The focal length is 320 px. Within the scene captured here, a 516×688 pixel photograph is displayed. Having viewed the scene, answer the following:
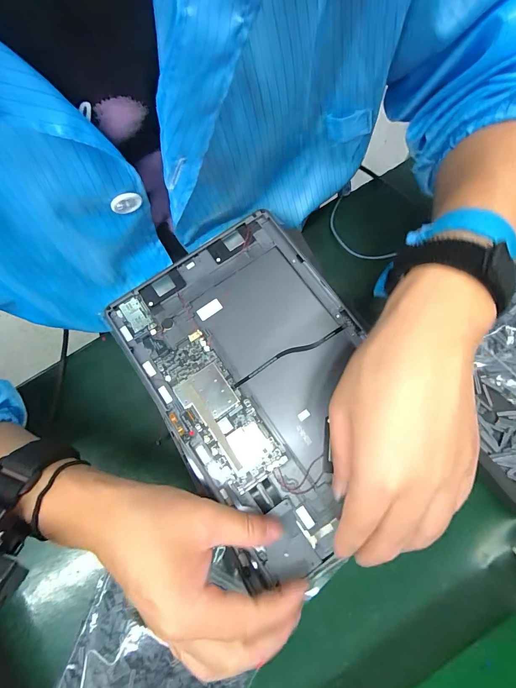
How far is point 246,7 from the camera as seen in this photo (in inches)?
5.45

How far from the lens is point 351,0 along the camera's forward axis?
0.578 ft

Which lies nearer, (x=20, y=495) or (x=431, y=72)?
(x=20, y=495)

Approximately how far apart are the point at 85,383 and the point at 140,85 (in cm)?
25.5

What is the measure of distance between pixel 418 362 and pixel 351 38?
19.6 centimetres

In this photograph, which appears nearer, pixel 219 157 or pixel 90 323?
pixel 219 157

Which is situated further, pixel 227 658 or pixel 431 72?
pixel 431 72

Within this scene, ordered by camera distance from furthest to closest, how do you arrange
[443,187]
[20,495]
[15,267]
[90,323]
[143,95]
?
[90,323], [443,187], [15,267], [20,495], [143,95]

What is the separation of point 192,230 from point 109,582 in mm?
302

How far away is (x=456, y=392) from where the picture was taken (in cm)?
15.6

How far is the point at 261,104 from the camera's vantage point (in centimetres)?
19.1

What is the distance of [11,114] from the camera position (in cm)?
13.5

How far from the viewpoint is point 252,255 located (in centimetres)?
27.9

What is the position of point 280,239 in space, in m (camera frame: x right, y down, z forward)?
(0.019, -0.092, 0.279)

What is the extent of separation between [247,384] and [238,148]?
16.7cm

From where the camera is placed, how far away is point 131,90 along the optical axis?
0.159 meters

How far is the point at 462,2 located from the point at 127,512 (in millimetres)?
335

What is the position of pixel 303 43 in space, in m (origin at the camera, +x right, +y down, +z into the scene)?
(0.024, -0.161, 0.170)

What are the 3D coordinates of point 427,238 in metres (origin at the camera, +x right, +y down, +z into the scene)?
(0.100, -0.063, 0.189)

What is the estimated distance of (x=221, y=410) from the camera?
0.248m

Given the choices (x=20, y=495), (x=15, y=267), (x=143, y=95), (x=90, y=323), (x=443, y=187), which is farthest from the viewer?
(x=90, y=323)

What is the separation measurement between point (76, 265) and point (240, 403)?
158mm

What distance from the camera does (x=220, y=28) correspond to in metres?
0.140
